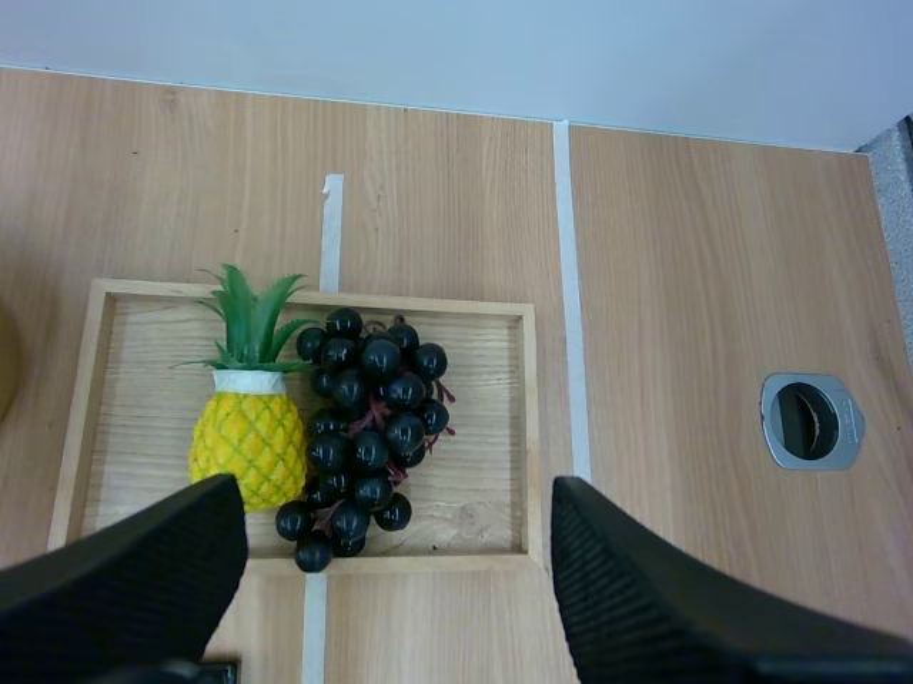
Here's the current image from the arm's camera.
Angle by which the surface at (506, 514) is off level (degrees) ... 1
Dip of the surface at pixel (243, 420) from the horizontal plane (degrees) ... 15
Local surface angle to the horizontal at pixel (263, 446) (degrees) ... 24
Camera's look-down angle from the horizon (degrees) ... 74
